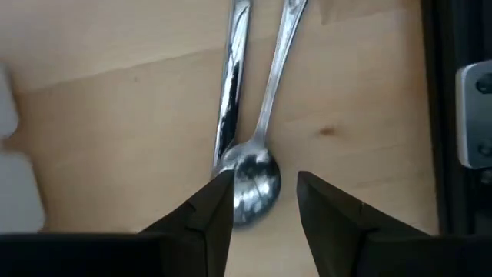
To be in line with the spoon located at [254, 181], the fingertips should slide 0.5 cm left.
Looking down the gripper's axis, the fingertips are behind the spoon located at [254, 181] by 3.1 cm.
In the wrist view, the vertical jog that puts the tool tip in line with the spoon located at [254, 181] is 1.8 cm down.
